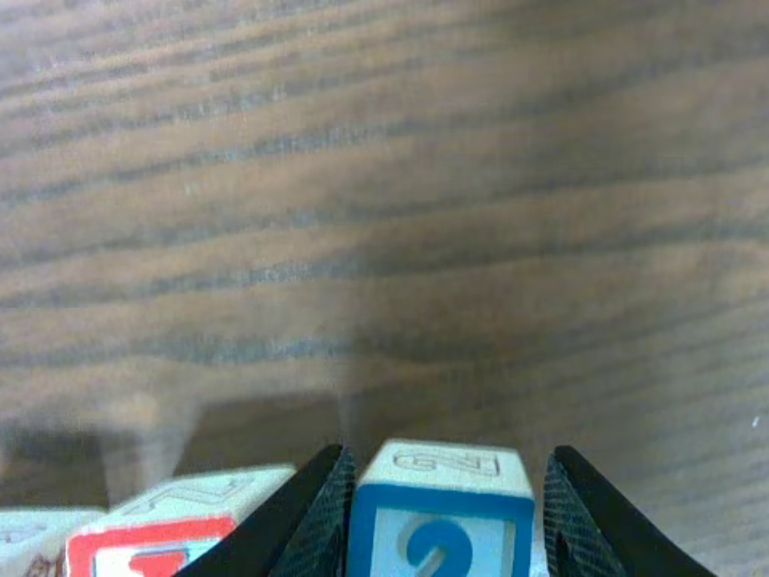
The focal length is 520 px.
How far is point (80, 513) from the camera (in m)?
0.114
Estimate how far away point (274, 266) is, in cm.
11.8
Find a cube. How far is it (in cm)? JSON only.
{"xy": [442, 507], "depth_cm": 8.0}
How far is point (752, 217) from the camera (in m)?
0.114
